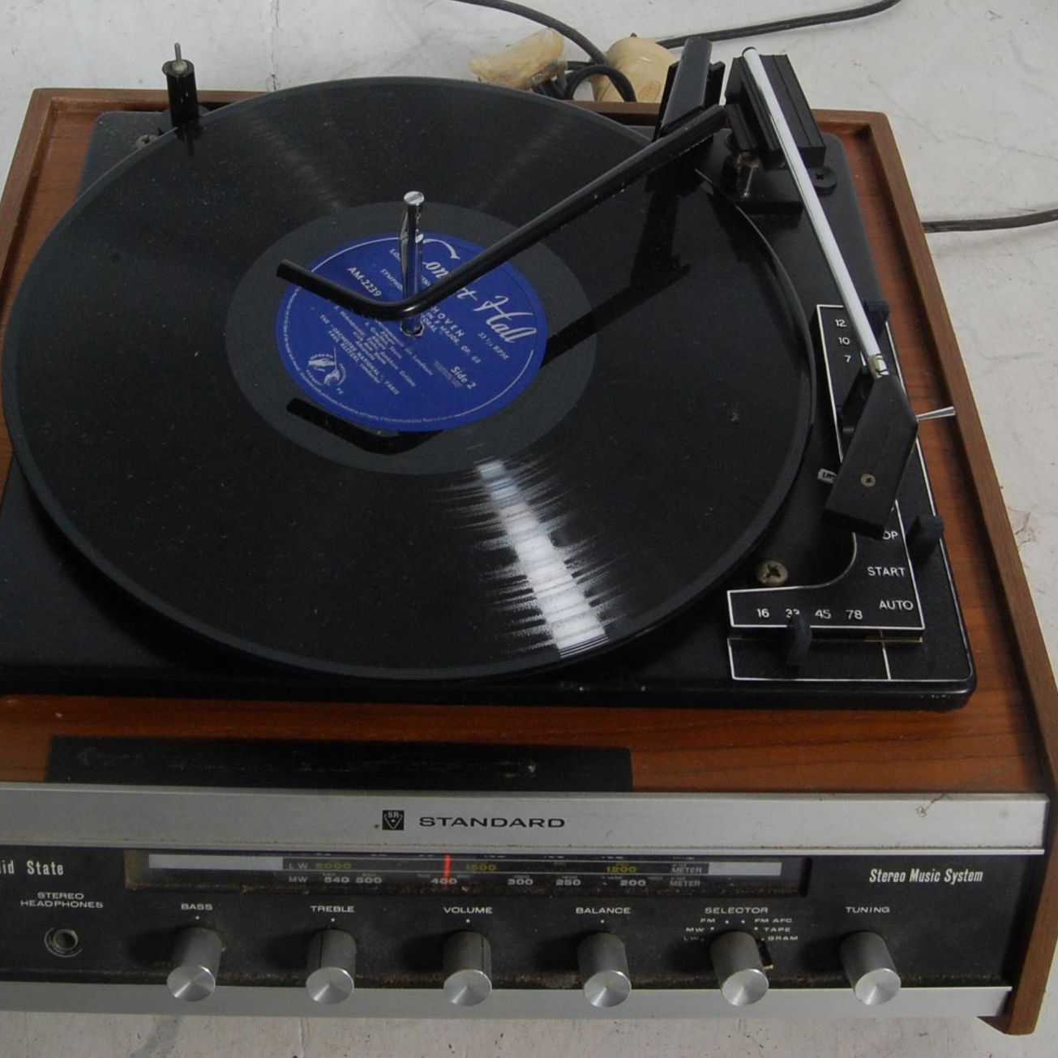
the vinyl record near (390, 428), width
a. 47 cm
b. 127 cm
c. 29 cm
d. 77 cm
c. 29 cm

Work out how far the wooden record player case near (662, 743) is from the camera's viewpoint.
a. 370 cm
b. 174 cm
c. 82 cm
d. 789 cm
c. 82 cm

I'd like to know the distance between the vinyl record near (390, 428) and the control panel near (461, 922).
a. 26 cm
b. 17 cm
b. 17 cm

Between the black plastic turntable base near (690, 657) and the wooden record player case near (662, 743), how far is it?
a. 5 cm
b. 3 cm
b. 3 cm

